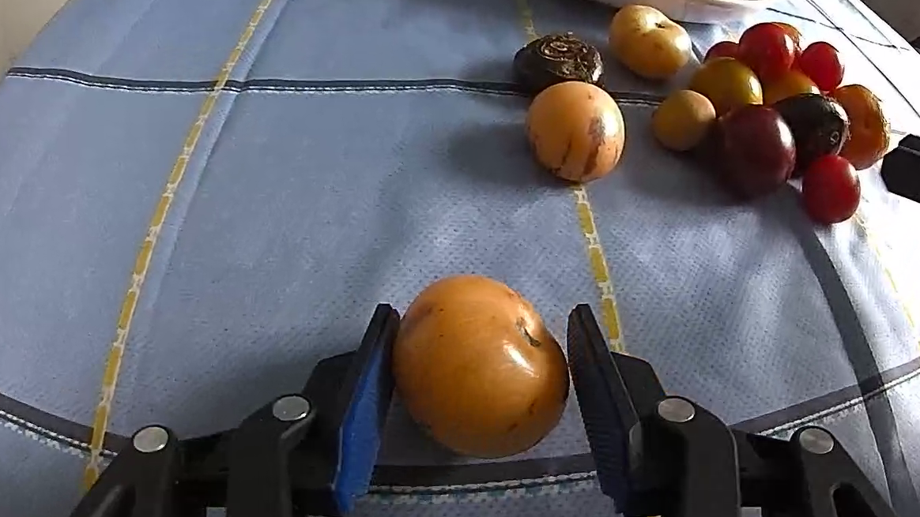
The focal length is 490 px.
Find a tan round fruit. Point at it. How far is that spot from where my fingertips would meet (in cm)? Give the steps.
Where the fingertips would meet: pixel (485, 320), depth: about 13.1 cm
Tan round fruit: pixel (572, 118), depth: about 17.3 cm
Ahead = object depth - fingertip depth = 17.3 - 13.1 = 4.2 cm
Right of the fingertips: about 3.1 cm
Down from the fingertips: about -6.2 cm
Distance = sqrt(ahead^2 + right^2 + down^2) = sqrt(4.2^2 + 3.1^2 + (-6.2)^2) = 8.1 cm
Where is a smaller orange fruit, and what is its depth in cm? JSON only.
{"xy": [867, 146], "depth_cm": 19.8}
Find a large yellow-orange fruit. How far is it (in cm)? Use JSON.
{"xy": [480, 371], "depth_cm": 9.5}
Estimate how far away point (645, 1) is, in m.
0.258
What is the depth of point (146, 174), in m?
0.161
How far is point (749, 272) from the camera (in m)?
0.166
